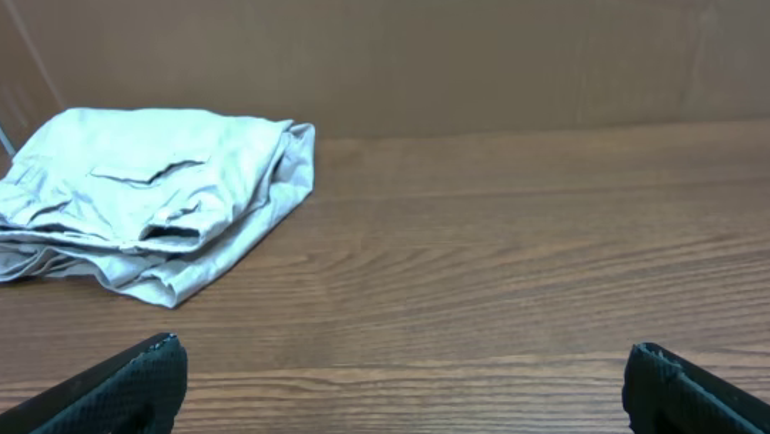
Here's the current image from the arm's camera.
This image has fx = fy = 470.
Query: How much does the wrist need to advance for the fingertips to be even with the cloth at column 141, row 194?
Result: 31.1 cm
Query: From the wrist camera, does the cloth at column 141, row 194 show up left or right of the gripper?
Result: left
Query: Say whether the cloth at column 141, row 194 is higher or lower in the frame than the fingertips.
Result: higher
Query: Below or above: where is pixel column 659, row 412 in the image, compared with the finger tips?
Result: below
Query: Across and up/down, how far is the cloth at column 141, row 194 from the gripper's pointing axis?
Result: 24.6 cm left; 11.3 cm down
